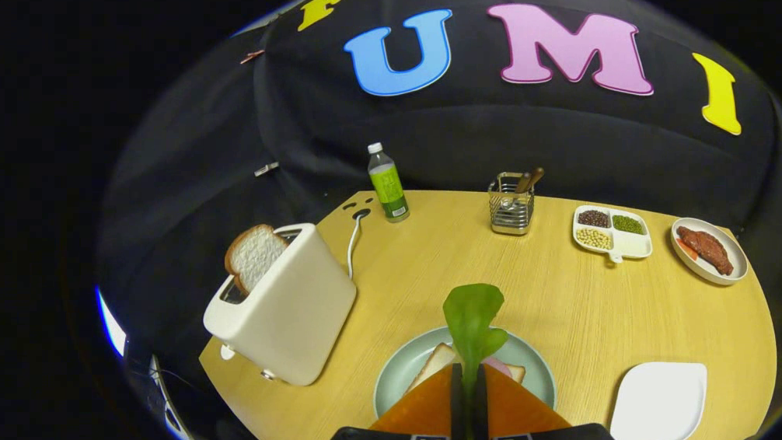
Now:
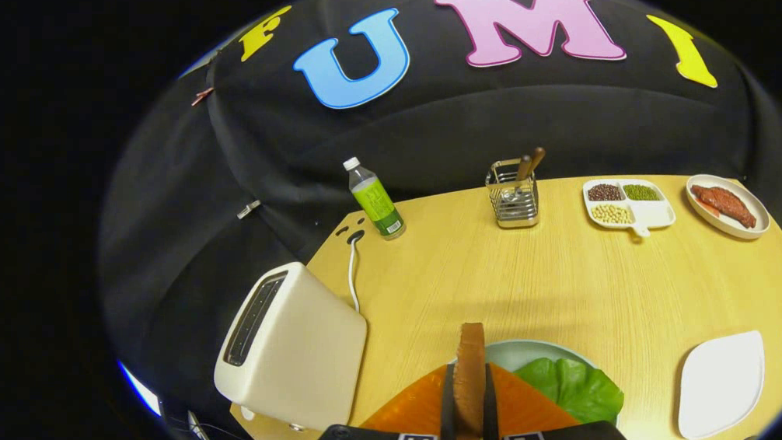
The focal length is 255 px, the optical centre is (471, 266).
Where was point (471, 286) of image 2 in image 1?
[454, 277]
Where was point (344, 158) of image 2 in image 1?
[369, 141]
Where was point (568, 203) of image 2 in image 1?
[558, 221]
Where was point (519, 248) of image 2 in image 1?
[504, 252]
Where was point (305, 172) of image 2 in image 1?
[327, 145]
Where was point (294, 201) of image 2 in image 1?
[310, 170]
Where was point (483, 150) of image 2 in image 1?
[494, 159]
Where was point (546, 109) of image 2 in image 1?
[562, 132]
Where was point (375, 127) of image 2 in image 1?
[402, 119]
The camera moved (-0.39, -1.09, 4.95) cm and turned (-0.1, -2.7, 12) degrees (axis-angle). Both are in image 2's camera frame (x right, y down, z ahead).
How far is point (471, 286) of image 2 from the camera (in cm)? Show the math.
In image 1: (454, 277)
Lens distortion: small
Without the rotation = (454, 277) rotated by (0.1, 2.7, -12) degrees = (469, 279)
Disparity in y = 279 − 286 = -7 px, too small to triangulate
Depth ≈ 36.7 cm
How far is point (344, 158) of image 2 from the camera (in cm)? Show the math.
In image 1: (369, 141)
Lens distortion: too large to triangulate
Depth ≈ 59.6 cm
